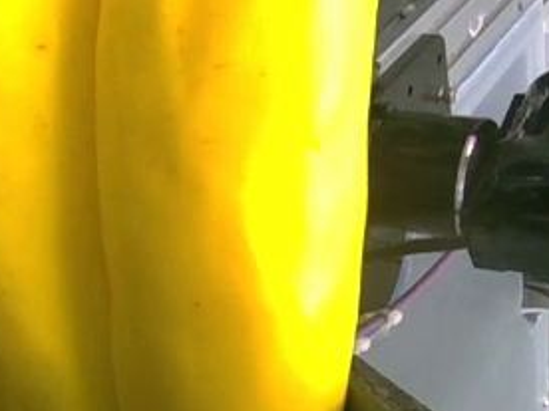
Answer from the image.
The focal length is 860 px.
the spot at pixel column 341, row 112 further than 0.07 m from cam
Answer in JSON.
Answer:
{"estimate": true}
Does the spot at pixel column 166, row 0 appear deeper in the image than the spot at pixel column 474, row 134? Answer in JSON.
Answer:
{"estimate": false}
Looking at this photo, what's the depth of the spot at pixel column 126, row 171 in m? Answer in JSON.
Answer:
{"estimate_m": 0.108}
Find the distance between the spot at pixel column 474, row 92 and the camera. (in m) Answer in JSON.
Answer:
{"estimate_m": 0.605}
